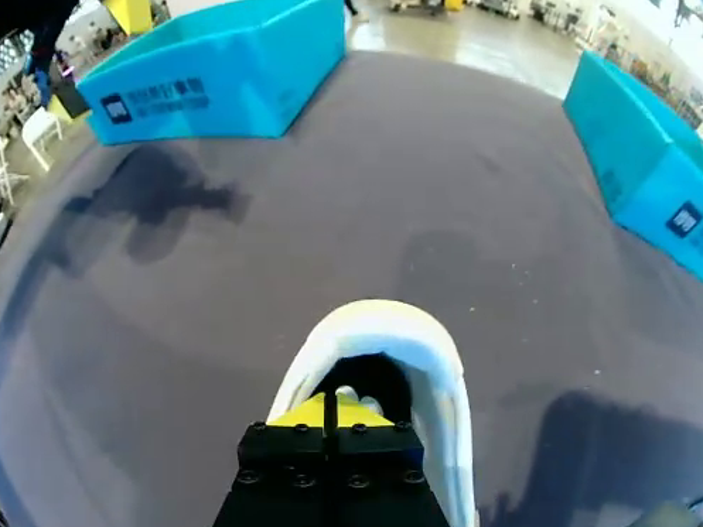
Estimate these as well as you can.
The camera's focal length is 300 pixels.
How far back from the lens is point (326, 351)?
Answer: About 0.111 m.
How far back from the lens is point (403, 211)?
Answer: About 0.256 m.
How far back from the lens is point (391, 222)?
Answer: About 0.250 m.
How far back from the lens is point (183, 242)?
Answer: About 0.245 m.
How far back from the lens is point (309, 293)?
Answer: About 0.218 m.
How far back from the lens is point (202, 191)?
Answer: About 0.276 m.
